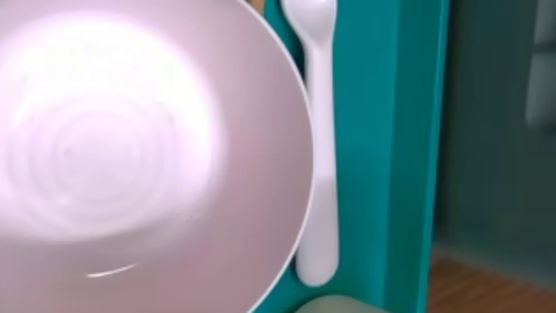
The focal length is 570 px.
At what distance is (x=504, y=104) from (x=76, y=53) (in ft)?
0.549

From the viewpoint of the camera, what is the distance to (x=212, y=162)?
21.6cm

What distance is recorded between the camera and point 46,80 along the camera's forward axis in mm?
184

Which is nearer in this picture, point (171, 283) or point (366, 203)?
point (171, 283)

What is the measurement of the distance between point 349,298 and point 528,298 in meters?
0.160

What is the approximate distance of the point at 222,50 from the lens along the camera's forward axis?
18.7 cm

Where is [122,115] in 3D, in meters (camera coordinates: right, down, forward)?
(-0.054, -0.014, 0.198)

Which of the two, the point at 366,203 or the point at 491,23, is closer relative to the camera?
the point at 491,23

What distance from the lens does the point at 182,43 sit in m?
0.195

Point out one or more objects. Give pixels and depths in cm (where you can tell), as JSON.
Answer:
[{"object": "bowl", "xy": [101, 164], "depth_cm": 19.7}, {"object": "fork", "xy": [314, 97]}]

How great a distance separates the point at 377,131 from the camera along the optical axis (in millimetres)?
261

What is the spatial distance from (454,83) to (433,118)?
0.018 meters

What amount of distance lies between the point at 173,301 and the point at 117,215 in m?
0.037

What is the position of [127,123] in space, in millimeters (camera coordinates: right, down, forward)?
(-52, -11, 199)

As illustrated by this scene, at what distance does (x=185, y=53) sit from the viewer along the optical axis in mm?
199

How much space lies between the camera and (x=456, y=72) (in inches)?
10.16

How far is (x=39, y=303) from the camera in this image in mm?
174

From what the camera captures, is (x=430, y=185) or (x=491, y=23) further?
(x=430, y=185)
